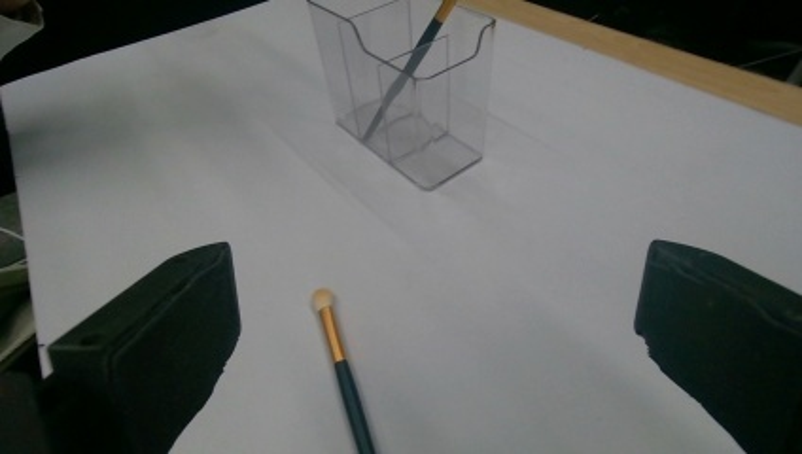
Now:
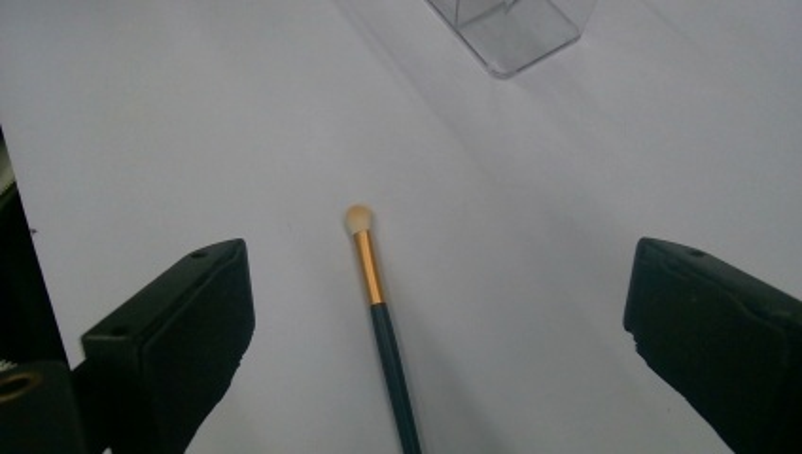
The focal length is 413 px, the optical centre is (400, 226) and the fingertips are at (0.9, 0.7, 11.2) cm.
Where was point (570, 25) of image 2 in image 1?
[473, 152]
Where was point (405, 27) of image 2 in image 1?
[354, 167]
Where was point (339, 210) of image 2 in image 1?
[305, 295]
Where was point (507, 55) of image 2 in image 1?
[430, 175]
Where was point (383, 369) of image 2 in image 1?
[346, 414]
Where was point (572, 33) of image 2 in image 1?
[475, 156]
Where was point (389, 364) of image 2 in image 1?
[351, 409]
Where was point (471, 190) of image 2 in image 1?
[413, 269]
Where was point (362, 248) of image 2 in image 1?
[325, 321]
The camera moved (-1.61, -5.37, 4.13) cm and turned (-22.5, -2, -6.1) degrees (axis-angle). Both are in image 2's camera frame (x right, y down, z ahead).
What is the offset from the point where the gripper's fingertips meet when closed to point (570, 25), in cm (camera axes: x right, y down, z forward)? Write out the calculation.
Same point in image 1: (473, 152)
Lens distortion: small
Corrected for the turn = (473, 152) rotated by (22.5, 2, 6.1) degrees = (520, -28)
Parallax in y = -28 - 25 = -53 px
Pixels from centre = -28 - 226 = -254 px
Depth = (focal length × move down - pixels from centre × move ahead) / parallax = (413 × (-5.37) - (-254) × 4.13) / (-53) = (-2217.81 - (-1049.02)) / (-53) = -1168.79 / (-53) = 22.1 cm
Right of the camera ≈ 9.2 cm
Down from the camera ≈ -10.9 cm
From the fingertips = (right, down, depth) - fingertips = (9.2, -10.9, 22.1) - (0.9, 0.7, 11.2) = (8.3, -11.6, 10.9) cm
Between the fingers? no
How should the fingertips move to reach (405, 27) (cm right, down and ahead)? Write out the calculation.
Same point in image 1: (354, 167)
Lens distortion: small
Corrected for the turn = (354, 167) rotated by (22.5, 2, 6.1) degrees = (380, -23)
Parallax in y = -23 - 27 = -50 px
Pixels from centre = -23 - 226 = -249 px
Depth = (focal length × move down - pixels from centre × move ahead) / parallax = (413 × (-5.37) - (-249) × 4.13) / (-50) = (-2217.81 - (-1028.37)) / (-50) = -1189.44 / (-50) = 23.8 cm
Right of the camera = (x - centre x) × depth / focal length = (405 - 400) × 23.8 / 413 = 0.3 cm
Down from the camera = (y - centre y) × depth / focal length = (27 - 226) × 23.8 / 413 = -11.5 cm
From the fingertips = (right, down, depth) - fingertips = (0.3, -11.5, 23.8) - (0.9, 0.7, 11.2) = (-0.6, -12.2, 12.6) cm
Between the fingers? no
